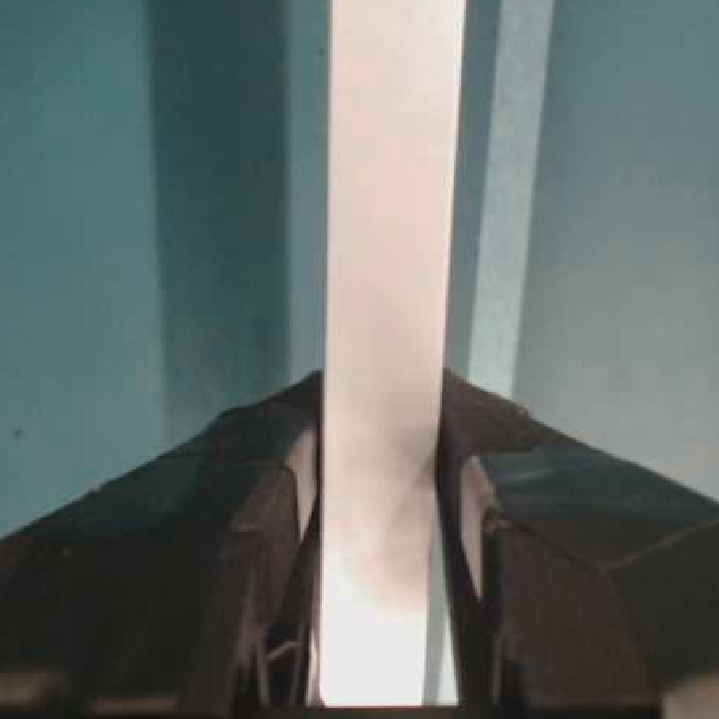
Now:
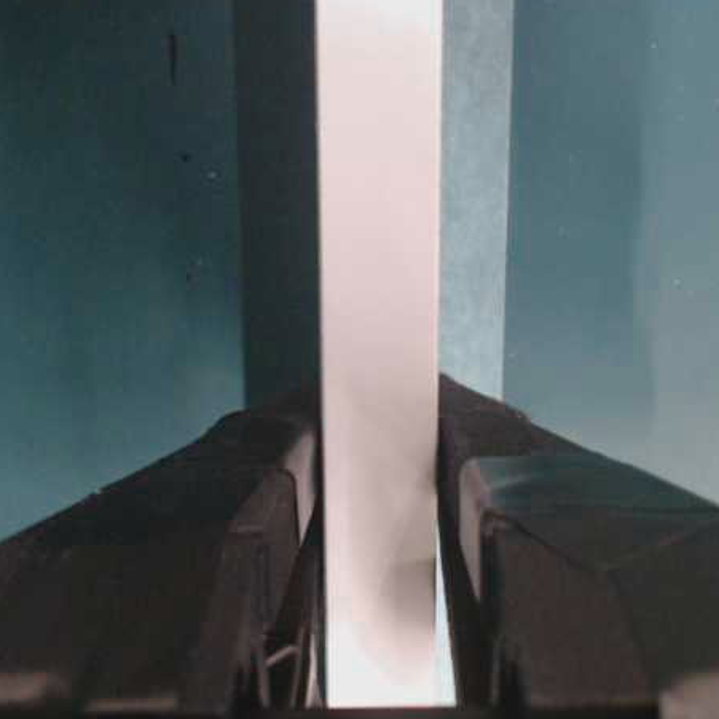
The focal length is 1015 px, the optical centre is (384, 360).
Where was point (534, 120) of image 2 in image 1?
[574, 16]
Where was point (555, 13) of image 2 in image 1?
out of view
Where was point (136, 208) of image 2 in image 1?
[290, 61]
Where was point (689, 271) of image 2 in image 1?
[672, 131]
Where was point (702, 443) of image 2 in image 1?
[669, 254]
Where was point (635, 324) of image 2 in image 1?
[630, 166]
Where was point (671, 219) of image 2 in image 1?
[663, 92]
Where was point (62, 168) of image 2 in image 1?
[241, 29]
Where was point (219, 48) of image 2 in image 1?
out of view
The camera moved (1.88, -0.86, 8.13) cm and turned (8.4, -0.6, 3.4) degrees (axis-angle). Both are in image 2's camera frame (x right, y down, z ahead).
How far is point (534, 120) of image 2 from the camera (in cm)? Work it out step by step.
Same point in image 1: (574, 16)
Lens distortion: small
With the camera's turn undone = (574, 16) rotated by (-8.4, 0.6, -3.4) degrees = (562, 164)
Shift in y = 164 - 120 = 44 px
Pixels from centre = 164 - 360 = -196 px
Depth = (focal length · move down - pixels from centre · move ahead) / shift = (1015 · (-0.86) - (-196) · 8.13) / 44 = (-872.9 - (-1593.48)) / 44 = 720.58 / 44 = 16.4 cm
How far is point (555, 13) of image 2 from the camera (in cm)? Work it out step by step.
Same point in image 1: out of view, so can't triangulate
Estimated depth ≈ 16.6 cm
